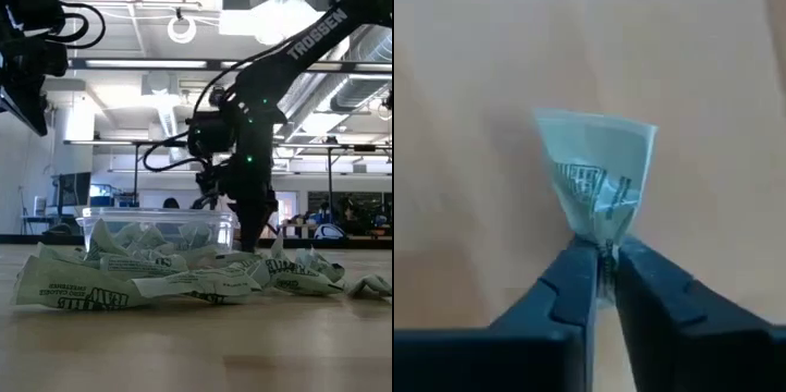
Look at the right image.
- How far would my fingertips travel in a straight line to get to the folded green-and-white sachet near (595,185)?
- 0.8 in
